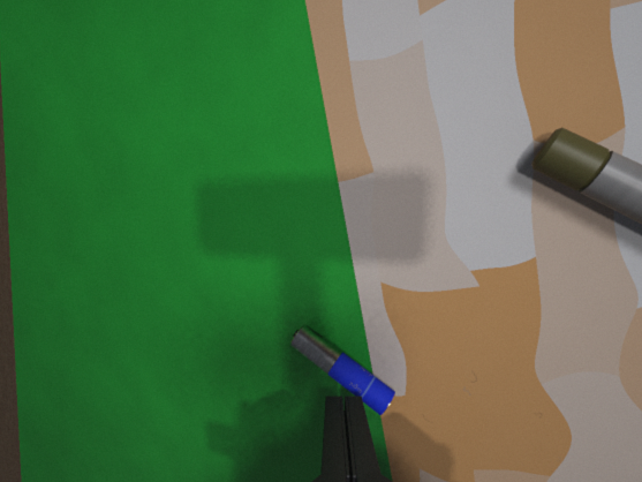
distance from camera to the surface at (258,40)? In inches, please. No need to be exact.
Approximately 5 inches.
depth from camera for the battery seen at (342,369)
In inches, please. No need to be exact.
Approximately 6 inches.
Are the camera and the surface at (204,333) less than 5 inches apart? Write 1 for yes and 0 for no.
0
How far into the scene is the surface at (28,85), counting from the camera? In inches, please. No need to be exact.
Approximately 8 inches.
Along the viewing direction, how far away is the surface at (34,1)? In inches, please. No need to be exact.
Approximately 7 inches.
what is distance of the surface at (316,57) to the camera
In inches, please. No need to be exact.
Approximately 5 inches.
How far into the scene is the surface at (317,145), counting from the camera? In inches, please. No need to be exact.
Approximately 5 inches.
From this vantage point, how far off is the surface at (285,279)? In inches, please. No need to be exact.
Approximately 6 inches.
